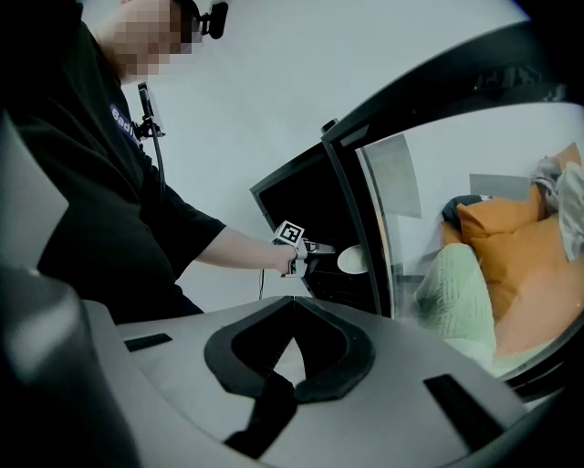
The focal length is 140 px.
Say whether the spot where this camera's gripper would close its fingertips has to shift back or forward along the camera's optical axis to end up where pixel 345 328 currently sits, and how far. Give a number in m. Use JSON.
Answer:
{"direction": "back", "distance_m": 0.048}

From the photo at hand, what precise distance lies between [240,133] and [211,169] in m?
0.302

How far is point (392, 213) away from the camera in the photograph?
0.184 metres

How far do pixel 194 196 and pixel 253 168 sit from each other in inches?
14.99

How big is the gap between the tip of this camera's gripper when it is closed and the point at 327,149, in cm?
20.3

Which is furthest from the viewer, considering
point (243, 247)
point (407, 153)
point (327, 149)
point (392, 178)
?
point (243, 247)

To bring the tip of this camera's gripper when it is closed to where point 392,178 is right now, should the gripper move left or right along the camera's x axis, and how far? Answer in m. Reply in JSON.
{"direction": "right", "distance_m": 0.139}

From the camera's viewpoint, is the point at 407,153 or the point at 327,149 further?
the point at 327,149

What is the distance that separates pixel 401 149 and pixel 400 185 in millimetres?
47

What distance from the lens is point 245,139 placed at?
2.468 ft

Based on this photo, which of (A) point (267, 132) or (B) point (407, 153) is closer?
(B) point (407, 153)

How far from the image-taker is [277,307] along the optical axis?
3.32 inches

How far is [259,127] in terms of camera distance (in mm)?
799

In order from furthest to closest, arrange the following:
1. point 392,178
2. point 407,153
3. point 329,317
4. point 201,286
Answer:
point 201,286
point 392,178
point 407,153
point 329,317

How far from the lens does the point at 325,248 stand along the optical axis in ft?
1.440

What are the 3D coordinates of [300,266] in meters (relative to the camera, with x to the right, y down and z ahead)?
(0.023, 0.101, 0.393)

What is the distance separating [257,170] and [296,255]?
663 millimetres

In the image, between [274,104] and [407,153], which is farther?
[274,104]

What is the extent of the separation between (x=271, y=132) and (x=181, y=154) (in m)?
0.567

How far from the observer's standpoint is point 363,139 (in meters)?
0.136

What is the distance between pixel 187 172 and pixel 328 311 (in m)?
0.871

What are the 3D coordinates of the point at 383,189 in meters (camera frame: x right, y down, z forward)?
(0.133, -0.061, 0.177)

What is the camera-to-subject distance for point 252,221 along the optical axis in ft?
2.681

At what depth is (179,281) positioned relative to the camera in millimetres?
572

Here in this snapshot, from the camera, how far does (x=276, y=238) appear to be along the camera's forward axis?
15.36 inches

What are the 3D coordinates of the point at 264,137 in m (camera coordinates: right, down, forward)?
(-0.195, -0.637, 0.823)

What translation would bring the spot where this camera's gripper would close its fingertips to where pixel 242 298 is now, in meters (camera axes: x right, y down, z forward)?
(-0.299, 0.351, 0.654)
